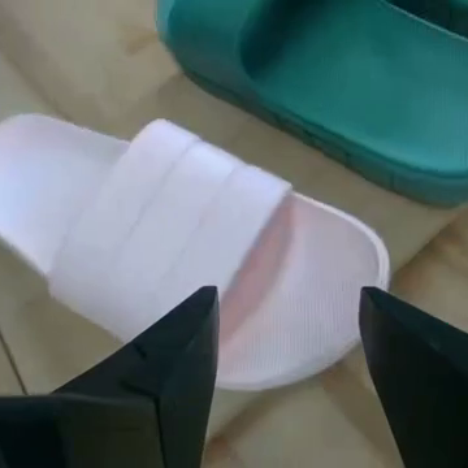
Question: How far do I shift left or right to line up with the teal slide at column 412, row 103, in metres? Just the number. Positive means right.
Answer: +0.060

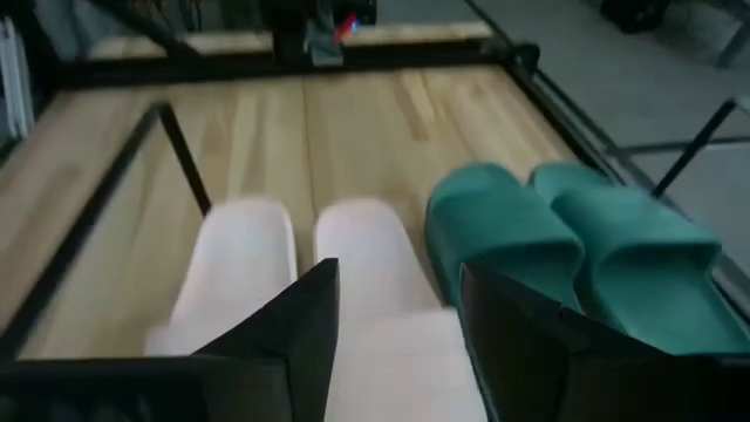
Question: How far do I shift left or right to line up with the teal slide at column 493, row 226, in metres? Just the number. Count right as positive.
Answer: +0.074

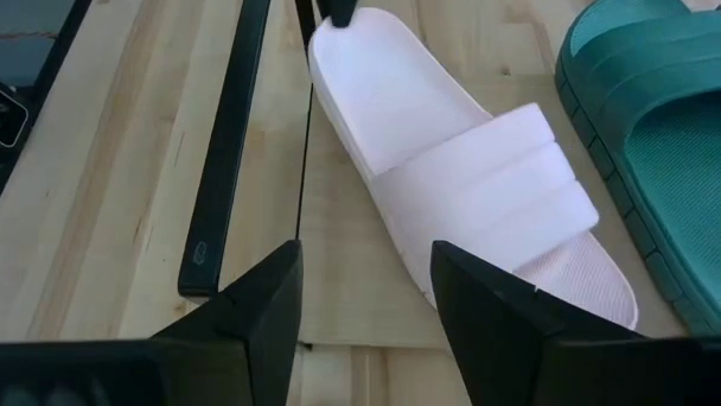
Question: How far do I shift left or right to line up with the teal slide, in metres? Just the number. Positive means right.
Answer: +0.154

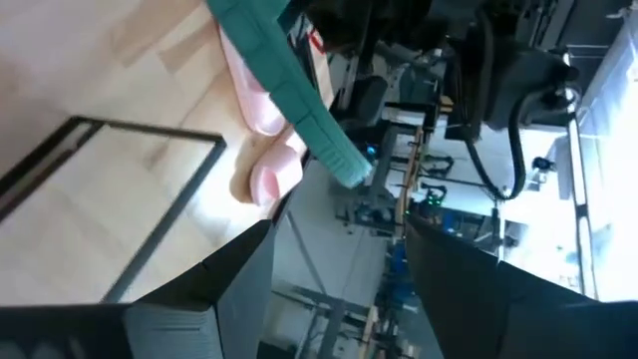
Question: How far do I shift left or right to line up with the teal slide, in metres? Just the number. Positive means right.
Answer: -0.047

